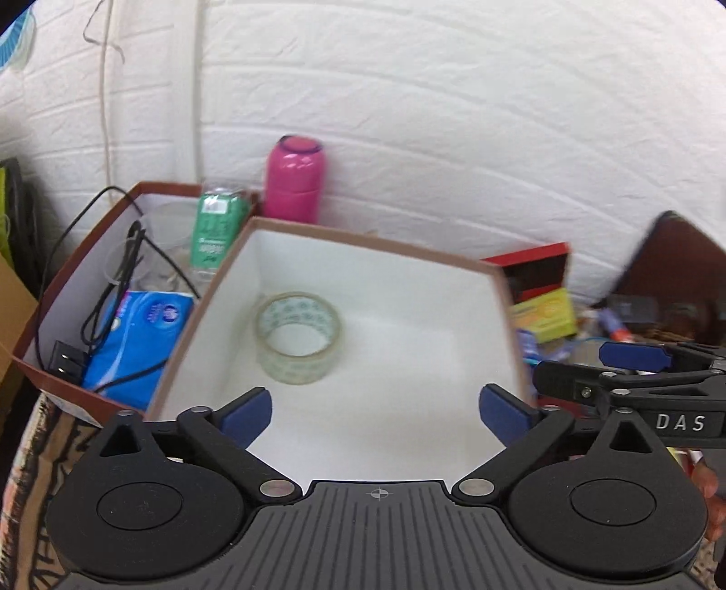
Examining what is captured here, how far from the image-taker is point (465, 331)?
0.392 metres

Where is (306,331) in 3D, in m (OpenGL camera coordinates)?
(-0.081, -0.027, -0.384)

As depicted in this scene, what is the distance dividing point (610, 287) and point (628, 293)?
0.036 meters

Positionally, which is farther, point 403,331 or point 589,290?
point 589,290

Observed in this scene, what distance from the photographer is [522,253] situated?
415mm

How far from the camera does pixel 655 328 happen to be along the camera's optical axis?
1.367 ft

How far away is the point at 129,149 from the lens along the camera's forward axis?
1.080 ft

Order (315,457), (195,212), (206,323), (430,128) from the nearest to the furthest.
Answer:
(206,323) → (315,457) → (430,128) → (195,212)

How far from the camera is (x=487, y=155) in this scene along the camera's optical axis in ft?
1.147

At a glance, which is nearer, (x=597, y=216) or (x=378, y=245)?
(x=378, y=245)

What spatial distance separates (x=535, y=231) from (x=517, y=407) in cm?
38.1

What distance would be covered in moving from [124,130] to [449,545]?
515mm

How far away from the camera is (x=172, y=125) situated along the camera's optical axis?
12.36 inches

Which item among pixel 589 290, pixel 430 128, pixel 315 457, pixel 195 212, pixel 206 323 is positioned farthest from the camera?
pixel 589 290

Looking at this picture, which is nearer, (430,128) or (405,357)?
(430,128)

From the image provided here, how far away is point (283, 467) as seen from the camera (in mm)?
279

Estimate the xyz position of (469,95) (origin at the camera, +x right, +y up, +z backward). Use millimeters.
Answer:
(99, 226, -300)

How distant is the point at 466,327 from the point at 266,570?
37.7 centimetres

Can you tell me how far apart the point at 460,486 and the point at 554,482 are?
0.067 ft

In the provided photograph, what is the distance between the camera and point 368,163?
366 millimetres

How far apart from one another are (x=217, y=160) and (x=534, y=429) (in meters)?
0.423

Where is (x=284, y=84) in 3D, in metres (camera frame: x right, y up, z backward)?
(-0.098, 0.239, -0.296)

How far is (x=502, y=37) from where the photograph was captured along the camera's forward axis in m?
0.246
